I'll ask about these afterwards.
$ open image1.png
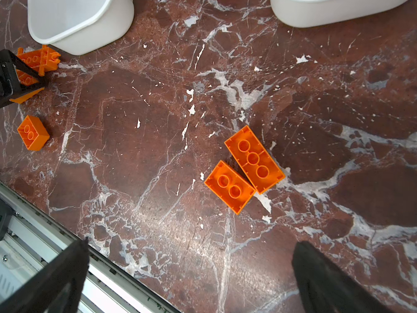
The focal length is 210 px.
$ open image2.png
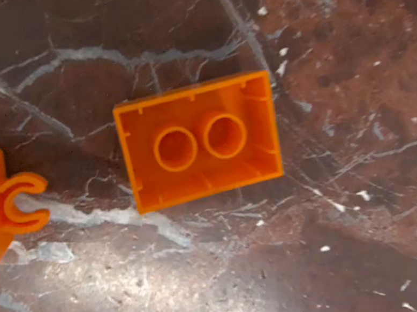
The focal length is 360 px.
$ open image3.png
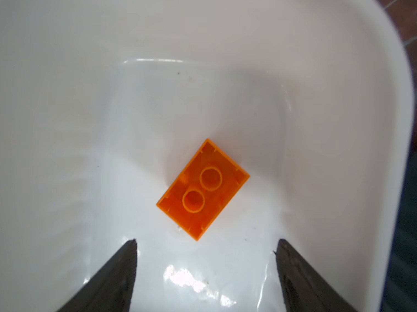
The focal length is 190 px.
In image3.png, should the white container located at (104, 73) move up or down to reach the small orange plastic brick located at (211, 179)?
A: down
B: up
A
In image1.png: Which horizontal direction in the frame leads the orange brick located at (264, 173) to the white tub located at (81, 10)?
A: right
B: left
B
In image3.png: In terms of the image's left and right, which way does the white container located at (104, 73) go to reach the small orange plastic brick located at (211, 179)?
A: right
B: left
A
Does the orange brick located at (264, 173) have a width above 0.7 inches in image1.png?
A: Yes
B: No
A
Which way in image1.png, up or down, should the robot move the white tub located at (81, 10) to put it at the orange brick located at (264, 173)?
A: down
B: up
A
